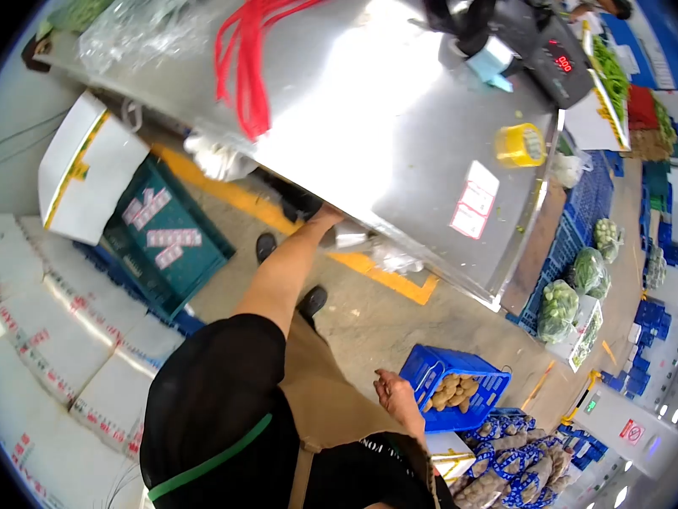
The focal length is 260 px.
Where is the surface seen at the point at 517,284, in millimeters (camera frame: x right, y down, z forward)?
(677, 114, 819)

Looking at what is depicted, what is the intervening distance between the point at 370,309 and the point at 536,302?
4.267ft

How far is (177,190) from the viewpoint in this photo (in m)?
1.008

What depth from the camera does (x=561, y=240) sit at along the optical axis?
145.8 cm

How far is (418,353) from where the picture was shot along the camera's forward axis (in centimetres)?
141.1

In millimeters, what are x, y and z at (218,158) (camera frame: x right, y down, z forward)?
(-255, -201, 481)

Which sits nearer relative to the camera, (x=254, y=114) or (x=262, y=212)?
(x=254, y=114)

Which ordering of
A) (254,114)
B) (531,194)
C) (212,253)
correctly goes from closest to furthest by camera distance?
1. (254,114)
2. (531,194)
3. (212,253)

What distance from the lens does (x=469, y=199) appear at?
460 millimetres

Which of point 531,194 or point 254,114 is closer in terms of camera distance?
point 254,114

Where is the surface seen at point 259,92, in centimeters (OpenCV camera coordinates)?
(-13.0, -25.8, 34.5)

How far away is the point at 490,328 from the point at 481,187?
157.5 centimetres

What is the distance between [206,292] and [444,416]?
164.2cm

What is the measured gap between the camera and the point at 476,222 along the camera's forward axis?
1.532 ft

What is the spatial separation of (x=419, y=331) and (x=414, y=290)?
0.917 feet

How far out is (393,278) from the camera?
4.343ft

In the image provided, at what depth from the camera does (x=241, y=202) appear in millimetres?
1191

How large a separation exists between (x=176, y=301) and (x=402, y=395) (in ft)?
3.581

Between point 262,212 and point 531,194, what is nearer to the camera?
point 531,194

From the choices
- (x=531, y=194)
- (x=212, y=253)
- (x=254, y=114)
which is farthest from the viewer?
(x=212, y=253)

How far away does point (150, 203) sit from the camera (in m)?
0.989

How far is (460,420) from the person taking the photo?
4.452 feet

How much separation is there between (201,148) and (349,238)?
15.72 inches
